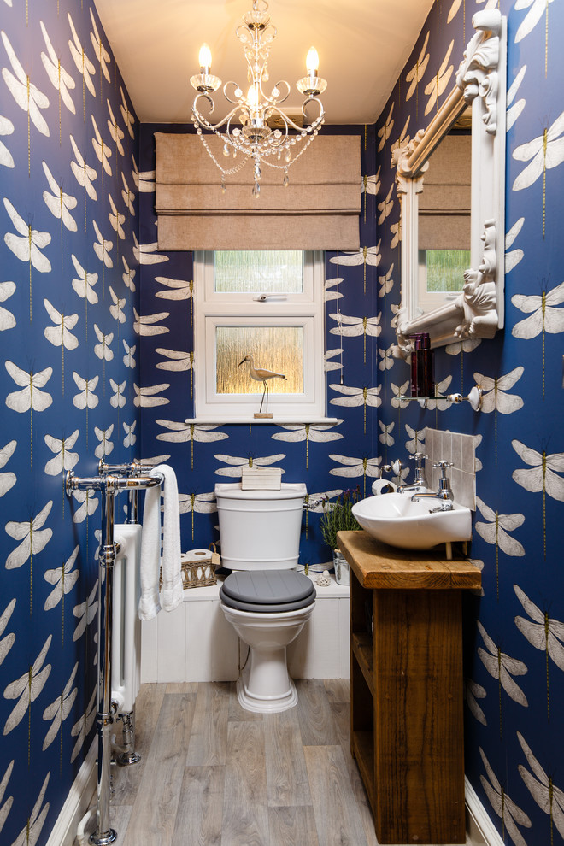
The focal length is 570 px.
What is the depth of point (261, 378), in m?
2.699
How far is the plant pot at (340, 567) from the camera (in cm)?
257.6
